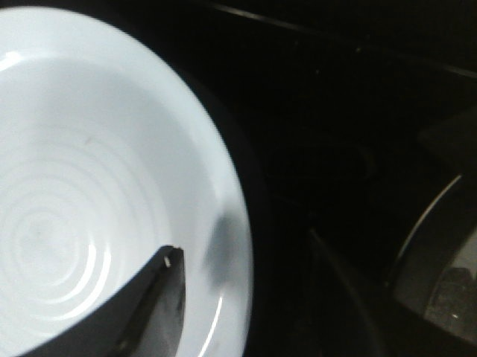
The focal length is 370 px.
I need to move sideways to line up with the plate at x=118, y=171, and the move is 5 centimeters to the left.
